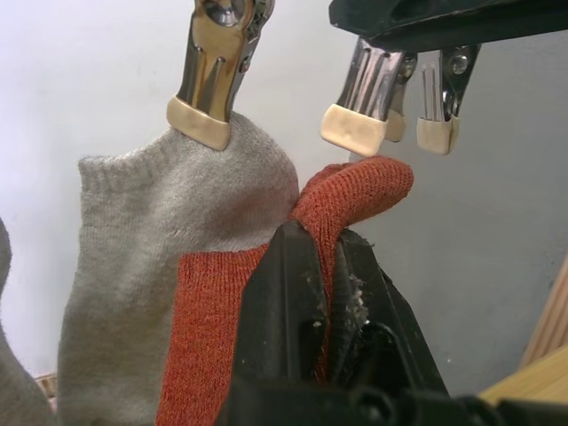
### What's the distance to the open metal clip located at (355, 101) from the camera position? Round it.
Approx. 11 cm.

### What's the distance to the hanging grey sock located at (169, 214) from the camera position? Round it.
Approx. 10 cm.

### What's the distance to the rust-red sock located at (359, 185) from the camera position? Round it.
Approx. 9 cm.

